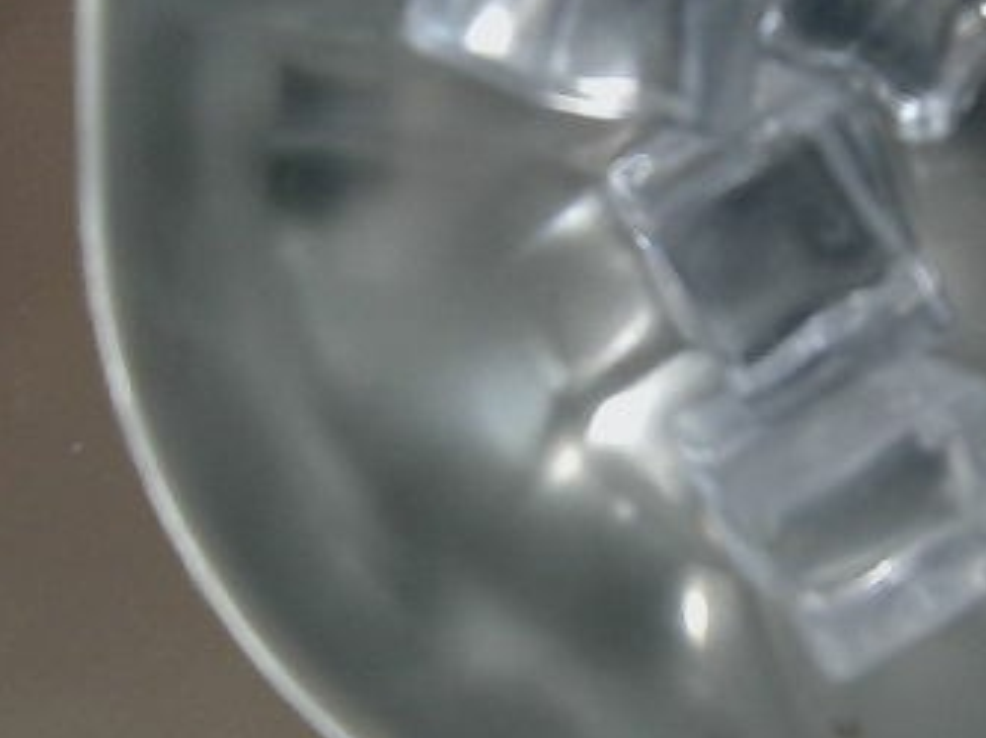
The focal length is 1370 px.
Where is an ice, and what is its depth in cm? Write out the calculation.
Position in the image: (866, 502)
Endpoints: (821, 395), (939, 631)
Size in the image = √((939 − 821)² + (631 − 395)²) = 264 px
Real size ≈ 2.4 cm
Distance from the camera = focal length × real size / size in the image = 1370 × 2.4 / 264 = 12.5 cm
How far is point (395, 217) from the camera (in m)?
0.131
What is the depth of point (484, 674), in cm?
11.8
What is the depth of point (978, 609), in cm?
12.1
